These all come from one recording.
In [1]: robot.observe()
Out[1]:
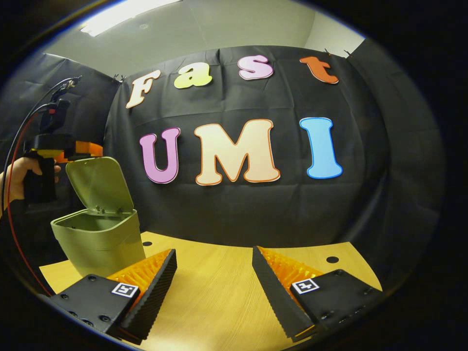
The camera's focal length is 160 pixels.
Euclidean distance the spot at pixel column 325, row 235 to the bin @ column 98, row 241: 813 mm
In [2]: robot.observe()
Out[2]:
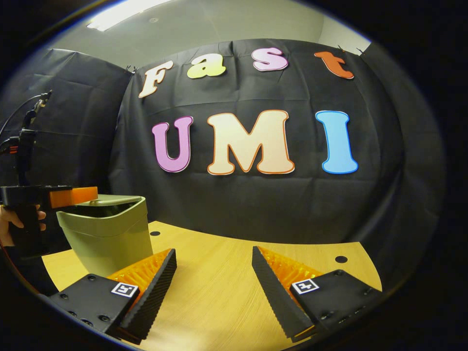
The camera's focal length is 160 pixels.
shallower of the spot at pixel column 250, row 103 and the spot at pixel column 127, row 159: the spot at pixel column 250, row 103
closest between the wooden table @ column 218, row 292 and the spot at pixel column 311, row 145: the wooden table @ column 218, row 292
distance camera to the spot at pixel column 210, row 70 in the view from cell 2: 682 mm
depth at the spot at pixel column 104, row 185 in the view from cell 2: 791 mm
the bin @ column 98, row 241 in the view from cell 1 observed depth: 187 mm
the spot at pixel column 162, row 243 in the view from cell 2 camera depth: 561 mm
